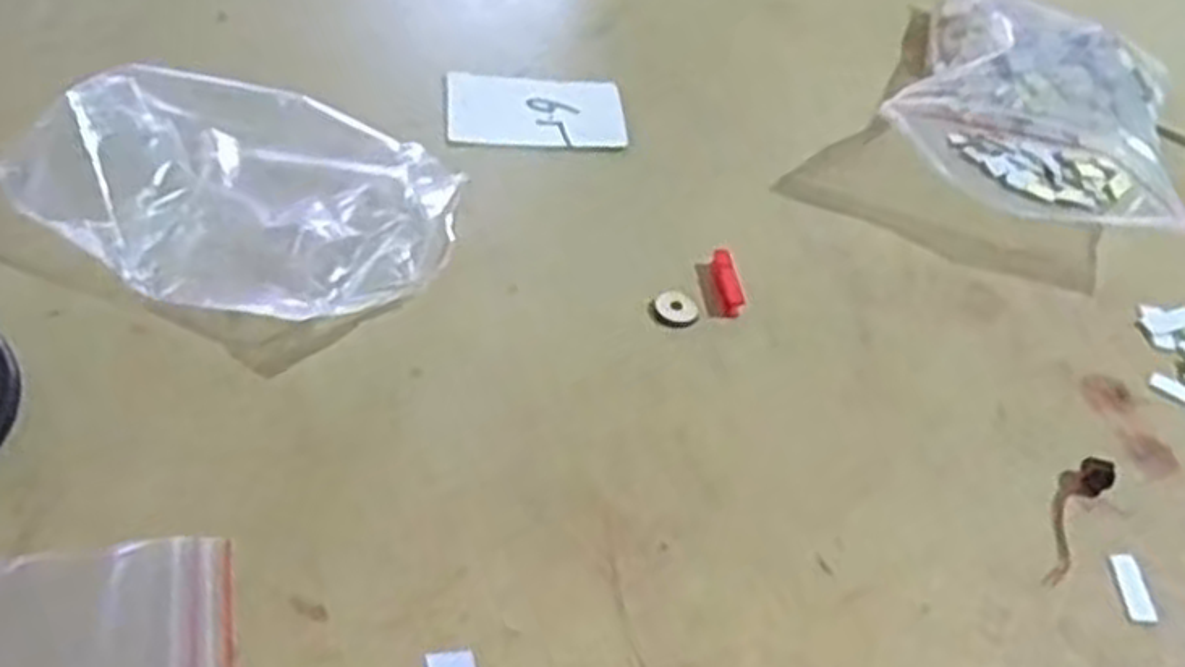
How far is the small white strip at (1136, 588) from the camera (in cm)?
43.0
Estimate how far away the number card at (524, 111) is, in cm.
59.6
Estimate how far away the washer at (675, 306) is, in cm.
49.9
